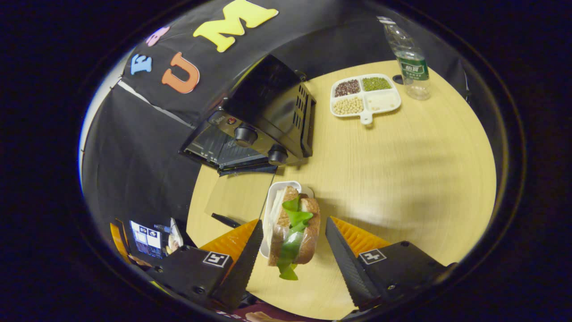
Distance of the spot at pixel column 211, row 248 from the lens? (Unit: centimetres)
Approx. 8 cm
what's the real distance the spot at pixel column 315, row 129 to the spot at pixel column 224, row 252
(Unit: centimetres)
Approx. 31 cm
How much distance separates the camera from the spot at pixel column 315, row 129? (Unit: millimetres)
Approx. 314 mm
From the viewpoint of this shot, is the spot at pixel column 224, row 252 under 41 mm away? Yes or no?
No
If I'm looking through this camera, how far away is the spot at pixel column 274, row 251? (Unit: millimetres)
Approx. 117 mm
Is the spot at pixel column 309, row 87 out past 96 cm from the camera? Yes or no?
No
